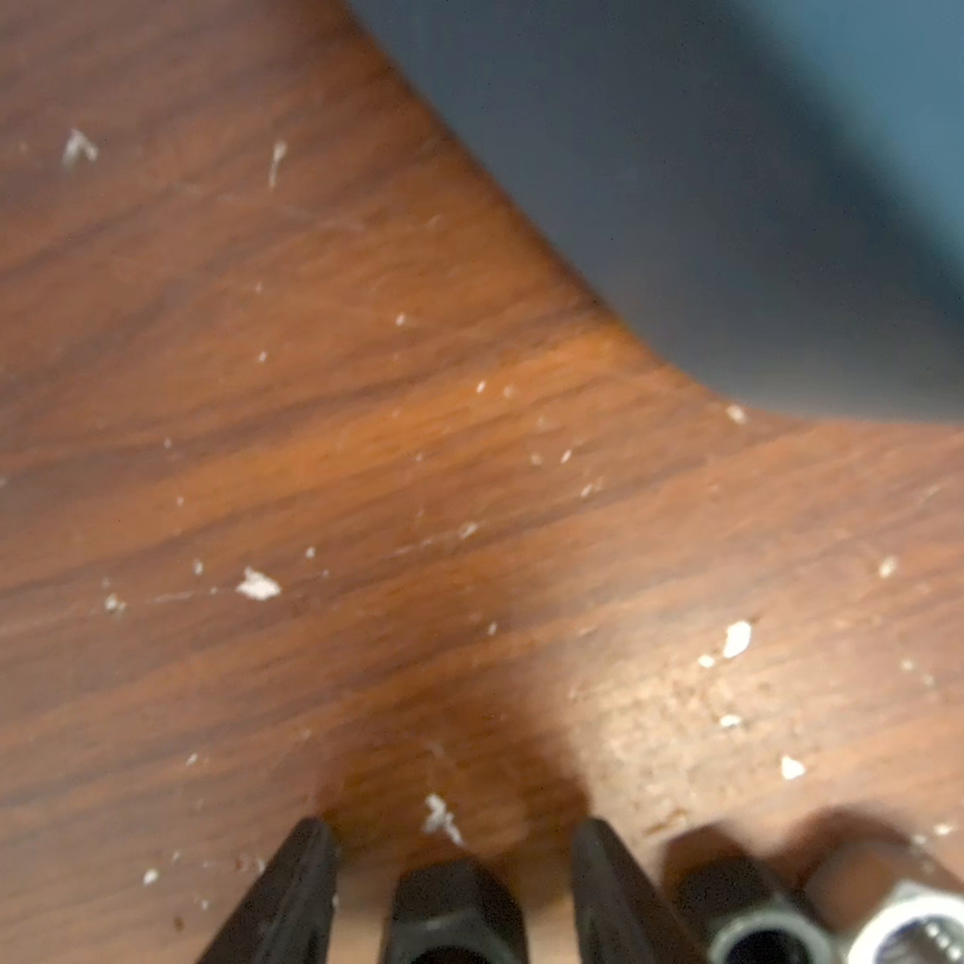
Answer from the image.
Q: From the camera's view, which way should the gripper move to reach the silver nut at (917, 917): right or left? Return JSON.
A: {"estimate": "right"}
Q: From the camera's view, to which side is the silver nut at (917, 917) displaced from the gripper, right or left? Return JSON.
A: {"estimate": "right"}
